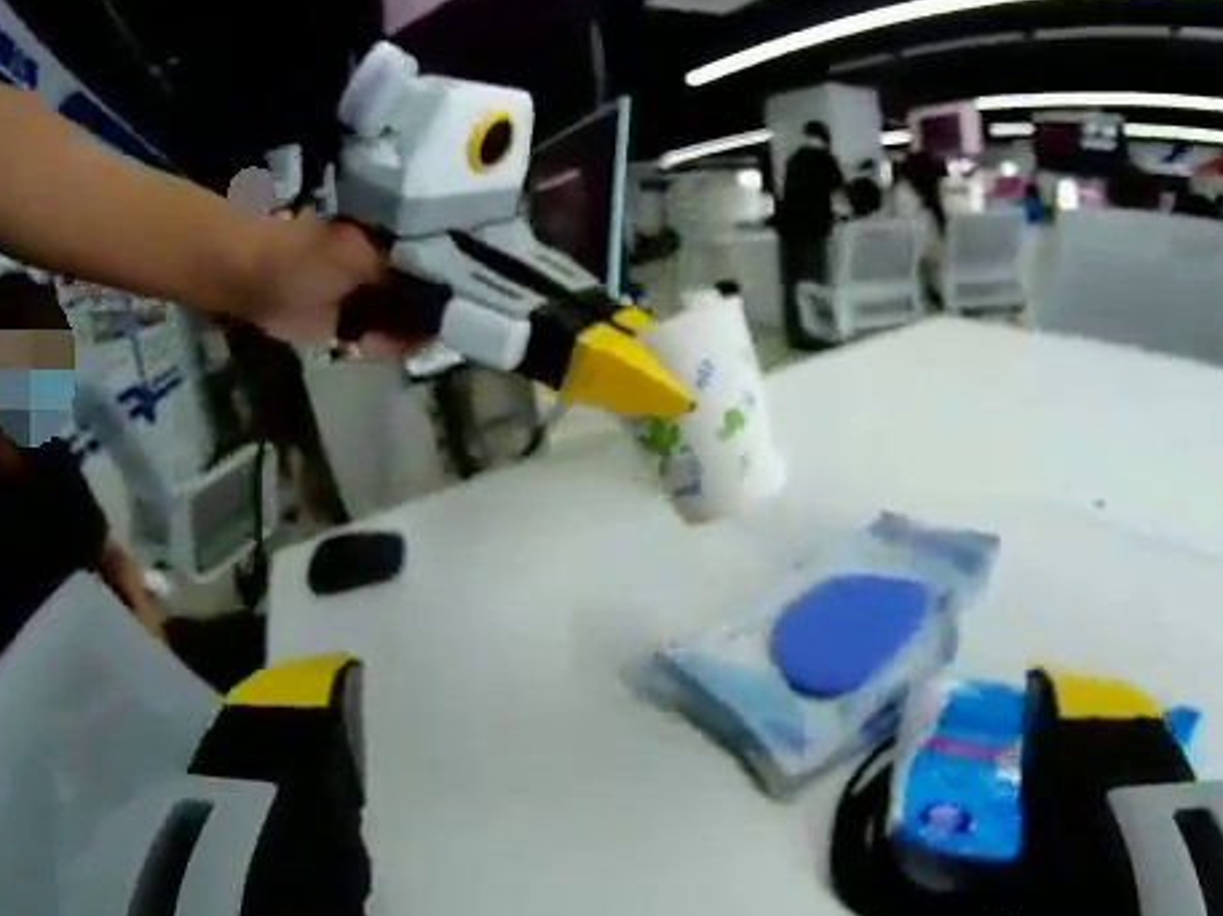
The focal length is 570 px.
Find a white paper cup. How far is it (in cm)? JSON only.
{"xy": [715, 459], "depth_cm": 23.2}
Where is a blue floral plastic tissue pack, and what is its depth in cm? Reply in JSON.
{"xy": [798, 681], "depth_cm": 27.3}
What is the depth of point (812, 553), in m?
0.396
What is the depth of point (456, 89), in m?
0.177
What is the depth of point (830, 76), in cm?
474.8
